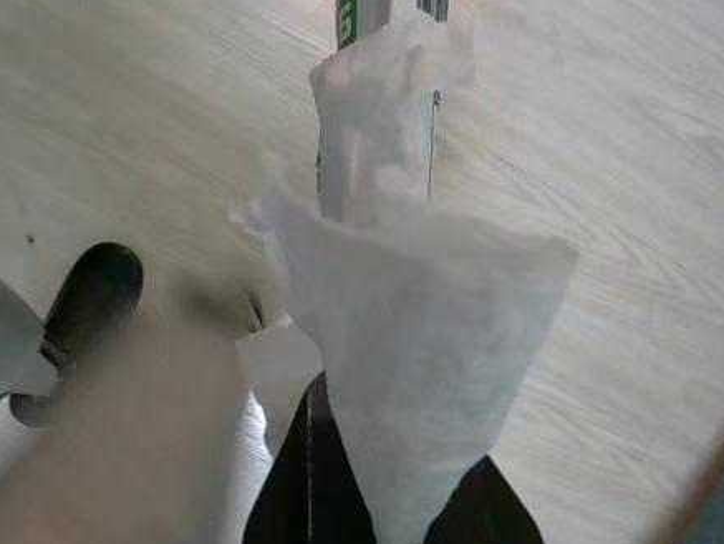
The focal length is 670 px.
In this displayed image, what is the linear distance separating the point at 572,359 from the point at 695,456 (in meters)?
0.162

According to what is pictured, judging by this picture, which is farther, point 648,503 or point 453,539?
point 648,503

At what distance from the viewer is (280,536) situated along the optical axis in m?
0.063

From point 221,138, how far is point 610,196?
0.357 meters

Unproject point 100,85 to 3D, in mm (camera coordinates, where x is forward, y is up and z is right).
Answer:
(574, 163, -228)

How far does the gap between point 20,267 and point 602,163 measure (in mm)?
532

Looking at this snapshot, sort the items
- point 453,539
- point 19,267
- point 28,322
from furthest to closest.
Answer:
point 19,267 > point 28,322 > point 453,539

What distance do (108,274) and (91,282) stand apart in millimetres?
16

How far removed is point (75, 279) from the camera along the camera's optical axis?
58.6 centimetres

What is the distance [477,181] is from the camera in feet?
2.023

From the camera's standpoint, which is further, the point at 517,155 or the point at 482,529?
the point at 517,155

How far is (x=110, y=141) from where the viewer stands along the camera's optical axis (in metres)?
0.576

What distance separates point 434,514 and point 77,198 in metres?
0.579

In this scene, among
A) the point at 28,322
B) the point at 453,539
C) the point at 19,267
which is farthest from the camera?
the point at 19,267

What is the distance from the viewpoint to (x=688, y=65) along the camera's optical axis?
629 mm

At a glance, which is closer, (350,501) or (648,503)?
(350,501)

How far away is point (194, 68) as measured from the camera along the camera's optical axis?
57.6 cm

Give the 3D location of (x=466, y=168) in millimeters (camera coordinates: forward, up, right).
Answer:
(614, 93, 93)

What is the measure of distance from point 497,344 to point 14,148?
611 millimetres

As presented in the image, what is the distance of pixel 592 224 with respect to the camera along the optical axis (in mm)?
635

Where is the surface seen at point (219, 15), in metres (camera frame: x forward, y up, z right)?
(0.577, 0.221, -0.123)

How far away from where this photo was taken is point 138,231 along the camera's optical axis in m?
0.584

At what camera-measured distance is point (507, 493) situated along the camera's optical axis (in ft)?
0.228
